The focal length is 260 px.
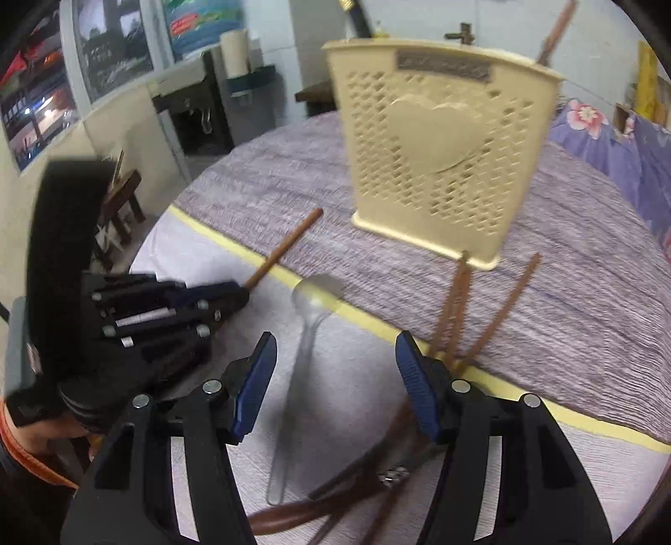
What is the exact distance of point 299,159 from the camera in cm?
33.2

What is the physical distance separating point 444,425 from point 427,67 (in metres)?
0.158

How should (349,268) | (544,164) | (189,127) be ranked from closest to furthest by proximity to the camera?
(349,268), (544,164), (189,127)

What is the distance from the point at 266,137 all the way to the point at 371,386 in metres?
0.438

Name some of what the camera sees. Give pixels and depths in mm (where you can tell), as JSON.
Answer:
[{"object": "clear plastic spoon", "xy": [300, 365]}, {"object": "cream utensil basket", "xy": [436, 159], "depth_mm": 141}]

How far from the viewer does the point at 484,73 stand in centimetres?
8.4

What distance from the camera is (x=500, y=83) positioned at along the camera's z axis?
83mm

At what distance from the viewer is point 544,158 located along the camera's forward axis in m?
0.301

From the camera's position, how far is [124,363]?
0.239 ft

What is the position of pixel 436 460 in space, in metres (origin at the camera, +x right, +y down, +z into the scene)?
(0.054, 0.104, 0.105)

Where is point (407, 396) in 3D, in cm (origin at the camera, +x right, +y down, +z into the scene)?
(4.1, 7.3, 13.2)

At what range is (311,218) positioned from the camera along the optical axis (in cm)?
24.2

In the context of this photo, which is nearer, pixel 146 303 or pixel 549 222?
pixel 146 303

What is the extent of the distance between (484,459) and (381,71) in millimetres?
175

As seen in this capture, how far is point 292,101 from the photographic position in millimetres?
820

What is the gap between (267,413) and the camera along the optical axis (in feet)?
0.439

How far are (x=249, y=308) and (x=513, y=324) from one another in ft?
0.637

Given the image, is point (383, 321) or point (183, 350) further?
point (383, 321)
